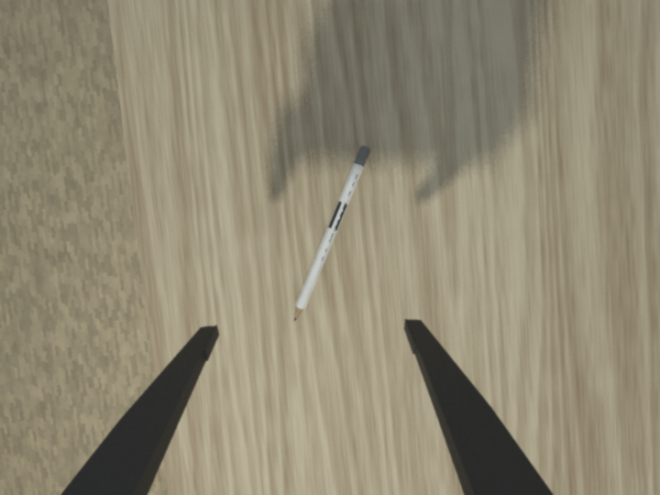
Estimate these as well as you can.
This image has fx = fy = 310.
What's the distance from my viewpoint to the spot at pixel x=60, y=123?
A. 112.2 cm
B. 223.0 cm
A
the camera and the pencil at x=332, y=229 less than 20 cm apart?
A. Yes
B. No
B
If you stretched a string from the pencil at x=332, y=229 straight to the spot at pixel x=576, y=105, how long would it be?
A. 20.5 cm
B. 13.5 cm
A
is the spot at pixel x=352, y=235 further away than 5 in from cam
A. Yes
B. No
A
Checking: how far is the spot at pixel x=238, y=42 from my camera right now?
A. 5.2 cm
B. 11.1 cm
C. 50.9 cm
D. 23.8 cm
D
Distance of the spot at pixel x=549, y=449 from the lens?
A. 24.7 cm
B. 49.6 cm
A
